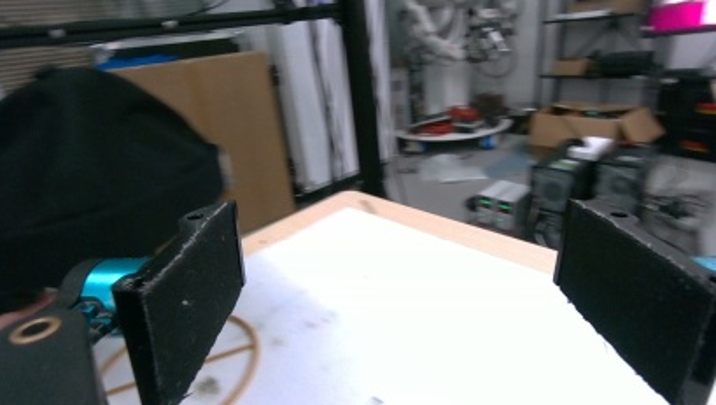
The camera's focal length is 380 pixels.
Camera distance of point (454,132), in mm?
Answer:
2930 millimeters
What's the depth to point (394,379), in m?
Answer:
0.331 meters
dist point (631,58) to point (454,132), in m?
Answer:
1.243 meters
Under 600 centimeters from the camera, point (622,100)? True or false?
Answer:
true
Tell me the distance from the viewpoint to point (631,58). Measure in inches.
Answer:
100.3 inches
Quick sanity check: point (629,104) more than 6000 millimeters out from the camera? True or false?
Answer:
false
